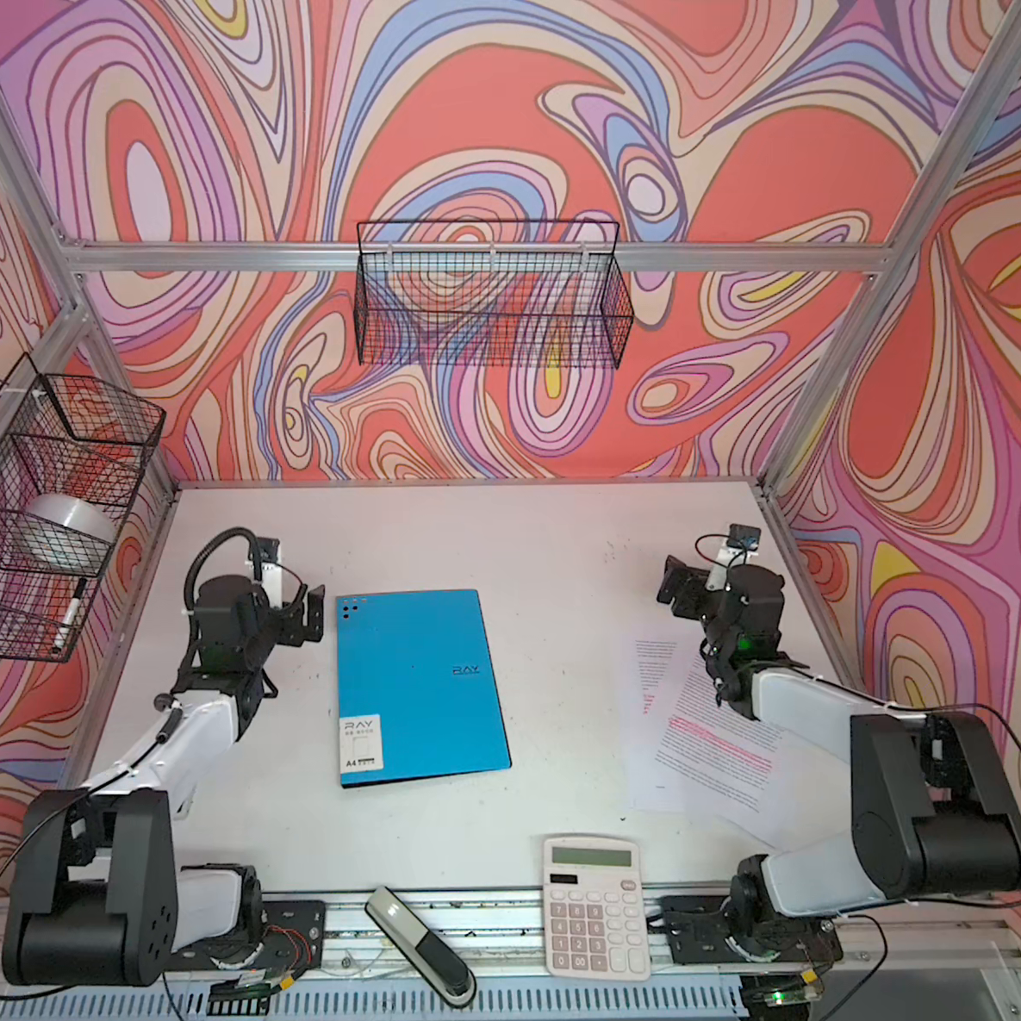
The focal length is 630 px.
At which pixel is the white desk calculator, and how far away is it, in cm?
(596, 919), 74.1 cm
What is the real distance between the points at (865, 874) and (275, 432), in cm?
106.3
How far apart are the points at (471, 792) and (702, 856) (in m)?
0.31
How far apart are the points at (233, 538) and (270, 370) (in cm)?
52.2
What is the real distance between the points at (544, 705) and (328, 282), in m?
0.72
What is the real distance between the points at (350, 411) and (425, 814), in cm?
69.7
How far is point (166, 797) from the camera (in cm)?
45.3
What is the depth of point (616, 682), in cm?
95.3
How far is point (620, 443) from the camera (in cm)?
122.4
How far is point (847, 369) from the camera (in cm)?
106.2
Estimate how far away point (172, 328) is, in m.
1.02
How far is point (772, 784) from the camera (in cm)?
86.8
